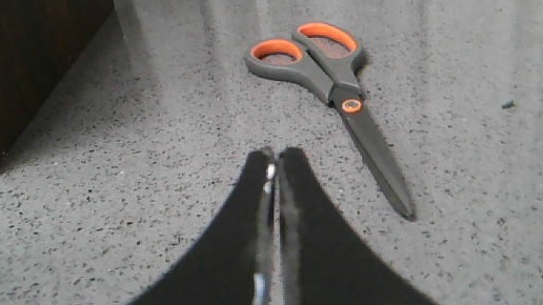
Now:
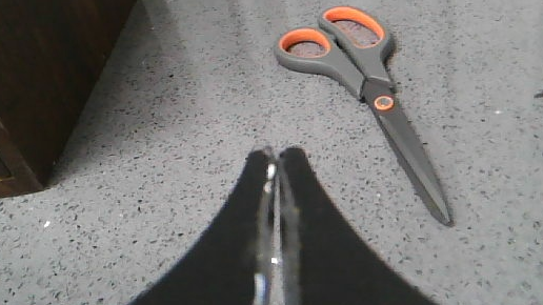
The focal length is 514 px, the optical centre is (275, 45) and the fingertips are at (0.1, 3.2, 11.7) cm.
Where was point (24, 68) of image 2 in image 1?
out of view
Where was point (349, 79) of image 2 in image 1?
[319, 84]
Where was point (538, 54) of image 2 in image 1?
[506, 71]
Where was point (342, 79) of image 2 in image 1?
[311, 85]
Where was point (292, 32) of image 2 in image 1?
[265, 42]
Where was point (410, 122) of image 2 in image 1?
[378, 126]
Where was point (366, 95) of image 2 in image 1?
[334, 99]
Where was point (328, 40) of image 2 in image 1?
[300, 50]
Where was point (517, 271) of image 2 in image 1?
[479, 264]
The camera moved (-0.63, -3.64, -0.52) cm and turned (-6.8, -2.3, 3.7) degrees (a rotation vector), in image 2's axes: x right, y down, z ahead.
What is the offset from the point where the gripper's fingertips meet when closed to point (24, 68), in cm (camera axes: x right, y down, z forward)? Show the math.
Same point in image 1: out of view, so can't triangulate
Depth by eye: about 29.7 cm
Right of the camera = (x - centre x) * depth / focal length = (24 - 275) * 29.7 / 514 = -14.5 cm
Down from the camera = (y - centre y) * depth / focal length = (68 - 45) * 29.7 / 514 = 1.3 cm
From the fingertips = (right, down, depth) - fingertips = (-14.5, 1.3, 29.7) - (0.1, 3.2, 11.7) = (-14.6, -1.9, 18.0) cm
If I closed now, would that point be between the fingertips? no
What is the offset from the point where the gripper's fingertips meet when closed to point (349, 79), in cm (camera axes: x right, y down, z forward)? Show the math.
Same point in image 1: (319, 84)
Lens distortion: small
With the camera's turn undone = (319, 84) rotated by (6.8, 2.3, -3.7) degrees = (340, 19)
Parallax in y = 19 - 79 = -60 px
Pixels from centre = 19 - 45 = -26 px
Depth = (focal length * move down - pixels from centre * move ahead) / parallax = (514 * (-3.64) - (-26) * (-0.52)) / (-60) = (-1870.96 - 13.52) / (-60) = -1884.48 / (-60) = 31.4 cm
Right of the camera = (x - centre x) * depth / focal length = (349 - 275) * 31.4 / 514 = 4.5 cm
Down from the camera = (y - centre y) * depth / focal length = (79 - 45) * 31.4 / 514 = 2.1 cm
From the fingertips = (right, down, depth) - fingertips = (4.5, 2.1, 31.4) - (0.1, 3.2, 11.7) = (4.4, -1.1, 19.7) cm
If I closed now, would that point be between the fingertips? no
